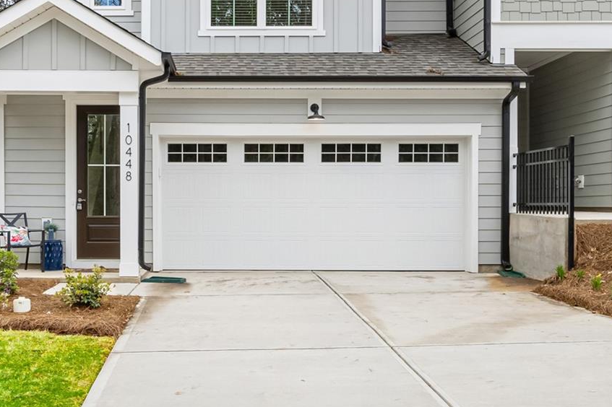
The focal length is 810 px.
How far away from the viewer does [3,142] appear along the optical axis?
12409 mm

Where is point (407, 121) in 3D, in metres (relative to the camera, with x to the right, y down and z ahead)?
(1.55, -1.28, 12.45)

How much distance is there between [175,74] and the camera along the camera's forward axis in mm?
11544

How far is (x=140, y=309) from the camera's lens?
30.3ft

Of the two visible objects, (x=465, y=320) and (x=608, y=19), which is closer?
(x=465, y=320)

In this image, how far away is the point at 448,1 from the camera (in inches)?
582

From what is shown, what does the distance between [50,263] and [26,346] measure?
515 cm

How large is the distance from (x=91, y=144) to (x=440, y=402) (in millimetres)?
8310

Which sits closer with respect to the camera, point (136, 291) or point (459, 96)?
point (136, 291)

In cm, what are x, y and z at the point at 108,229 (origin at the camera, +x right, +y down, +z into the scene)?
(-312, 39, 1270)

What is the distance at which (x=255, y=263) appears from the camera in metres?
12.6

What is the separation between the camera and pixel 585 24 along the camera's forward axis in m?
12.7

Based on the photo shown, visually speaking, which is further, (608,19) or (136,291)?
(608,19)

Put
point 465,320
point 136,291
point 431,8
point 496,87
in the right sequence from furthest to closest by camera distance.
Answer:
1. point 431,8
2. point 496,87
3. point 136,291
4. point 465,320

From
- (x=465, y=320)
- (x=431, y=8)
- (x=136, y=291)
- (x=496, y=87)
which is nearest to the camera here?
(x=465, y=320)

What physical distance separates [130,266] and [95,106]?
9.00ft

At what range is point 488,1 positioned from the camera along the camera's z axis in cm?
1271

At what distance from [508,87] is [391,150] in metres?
2.00

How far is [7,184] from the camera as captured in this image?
12.5 metres

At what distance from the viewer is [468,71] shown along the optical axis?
40.2 ft

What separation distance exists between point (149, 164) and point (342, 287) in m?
3.57

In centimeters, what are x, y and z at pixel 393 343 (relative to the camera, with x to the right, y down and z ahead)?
(79, 126, 764)

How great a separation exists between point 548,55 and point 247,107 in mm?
5541
